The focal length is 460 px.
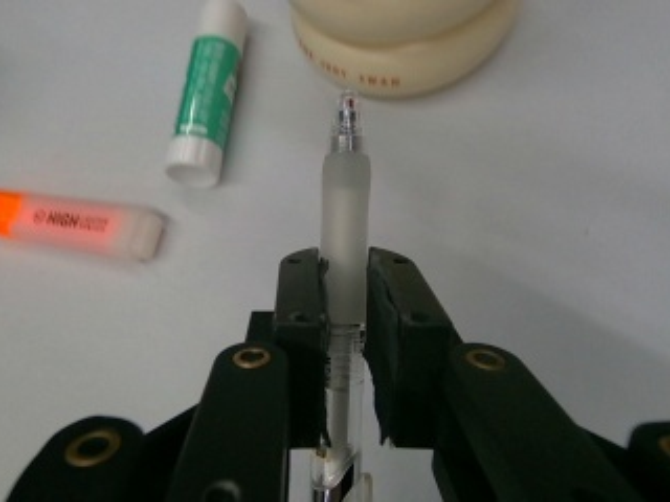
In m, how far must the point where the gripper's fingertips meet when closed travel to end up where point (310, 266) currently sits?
0.024

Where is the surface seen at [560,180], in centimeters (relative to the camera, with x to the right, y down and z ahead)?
(8.8, -2.8, 18.8)

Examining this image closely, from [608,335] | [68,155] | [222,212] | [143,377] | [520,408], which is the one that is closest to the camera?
[520,408]

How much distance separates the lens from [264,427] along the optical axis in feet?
0.176

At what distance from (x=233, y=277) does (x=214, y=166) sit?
51 millimetres

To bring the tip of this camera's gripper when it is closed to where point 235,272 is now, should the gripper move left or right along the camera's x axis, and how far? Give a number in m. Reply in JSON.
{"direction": "left", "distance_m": 0.044}

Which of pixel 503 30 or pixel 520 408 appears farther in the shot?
pixel 503 30

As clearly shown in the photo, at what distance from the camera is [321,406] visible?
0.074 m

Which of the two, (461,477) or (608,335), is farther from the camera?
(608,335)

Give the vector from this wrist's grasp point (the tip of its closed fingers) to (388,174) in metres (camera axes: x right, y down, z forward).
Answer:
(0.024, -0.040, 0.089)

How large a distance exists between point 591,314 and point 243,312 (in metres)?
0.132

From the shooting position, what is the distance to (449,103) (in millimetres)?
208

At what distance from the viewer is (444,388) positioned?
0.229ft

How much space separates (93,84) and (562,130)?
24.8cm

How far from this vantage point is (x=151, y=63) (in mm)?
253

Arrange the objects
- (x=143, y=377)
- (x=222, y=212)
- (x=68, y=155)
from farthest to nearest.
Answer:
(x=68, y=155) → (x=222, y=212) → (x=143, y=377)

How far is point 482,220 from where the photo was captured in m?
0.188

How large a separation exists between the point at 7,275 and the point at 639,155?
0.965 feet

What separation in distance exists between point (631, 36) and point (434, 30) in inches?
3.70

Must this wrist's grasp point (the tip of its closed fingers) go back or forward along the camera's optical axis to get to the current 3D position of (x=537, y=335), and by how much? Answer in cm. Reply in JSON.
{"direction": "forward", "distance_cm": 5.7}

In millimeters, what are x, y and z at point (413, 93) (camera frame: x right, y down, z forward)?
(34, -69, 203)

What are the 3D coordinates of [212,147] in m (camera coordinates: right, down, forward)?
(-0.056, -0.047, 0.202)

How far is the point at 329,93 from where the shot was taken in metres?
0.222

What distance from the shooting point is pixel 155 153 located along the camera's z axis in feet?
0.755

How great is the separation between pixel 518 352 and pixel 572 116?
0.101 m

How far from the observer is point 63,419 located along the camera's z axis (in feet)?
0.626

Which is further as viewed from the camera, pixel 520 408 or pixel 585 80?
pixel 585 80
